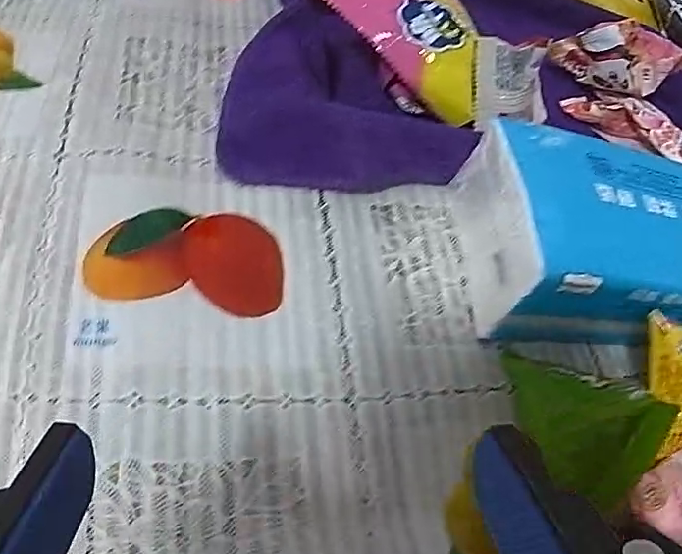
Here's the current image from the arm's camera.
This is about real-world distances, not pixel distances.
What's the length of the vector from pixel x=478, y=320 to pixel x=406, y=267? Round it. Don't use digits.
four centimetres

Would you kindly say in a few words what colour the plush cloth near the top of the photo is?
Deep purple

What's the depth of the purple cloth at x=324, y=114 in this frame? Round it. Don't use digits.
twenty-six centimetres

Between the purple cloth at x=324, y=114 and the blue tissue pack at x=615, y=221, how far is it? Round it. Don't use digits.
fourteen centimetres

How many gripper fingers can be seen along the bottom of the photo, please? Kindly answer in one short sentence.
There are two gripper fingers in view.

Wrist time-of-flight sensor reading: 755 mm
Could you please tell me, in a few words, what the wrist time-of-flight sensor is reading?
755 mm

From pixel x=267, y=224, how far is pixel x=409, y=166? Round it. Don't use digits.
eight centimetres

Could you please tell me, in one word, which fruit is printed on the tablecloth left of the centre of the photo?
Mango

